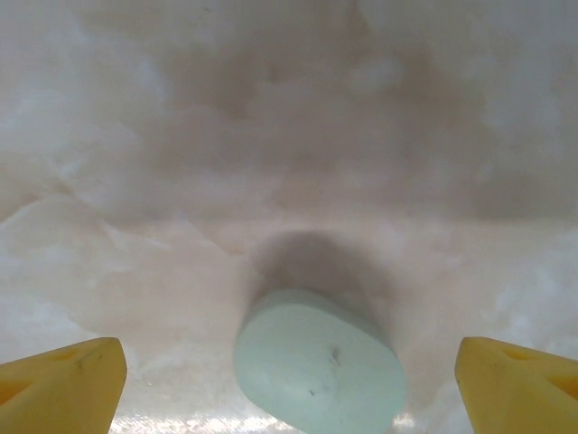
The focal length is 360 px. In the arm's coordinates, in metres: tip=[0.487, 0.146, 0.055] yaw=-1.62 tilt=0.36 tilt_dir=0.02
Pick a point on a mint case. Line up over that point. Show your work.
Mint case: pixel (318, 362)
Going straight down, the gripper lands at: (292, 329)
Error right in the picture: about 0.009 m
Error up in the picture: about -0.011 m
Picture right, in the arm's axes = (cos(yaw), sin(yaw)) = (cos(-1.62), sin(-1.62)) = (-0.049, -0.999)
Picture up, in the arm's axes = (-sin(yaw), cos(yaw)) = (0.999, -0.049)
Move = error right * picture right + error up * picture up = 0.009 * (-0.049, -0.999) + (-0.011) * (0.999, -0.049) = (-0.011, -0.008) m
Target = tip + move = (0.487, 0.146) + (-0.011, -0.008) = (0.476, 0.138) m
Length of the move = sqrt((-0.011)^2 + (-0.008)^2) = 0.014 m
Lined up before moving (within 0.02 m)? 0.014 < 0.02, so yes
